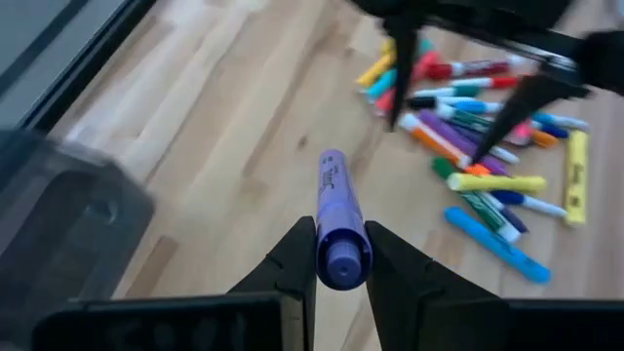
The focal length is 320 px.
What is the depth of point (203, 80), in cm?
39.9
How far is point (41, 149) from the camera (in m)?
0.36
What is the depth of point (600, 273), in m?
0.34
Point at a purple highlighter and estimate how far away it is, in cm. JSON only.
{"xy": [343, 244], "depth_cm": 8.9}
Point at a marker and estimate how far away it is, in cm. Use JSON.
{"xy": [533, 271], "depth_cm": 32.5}
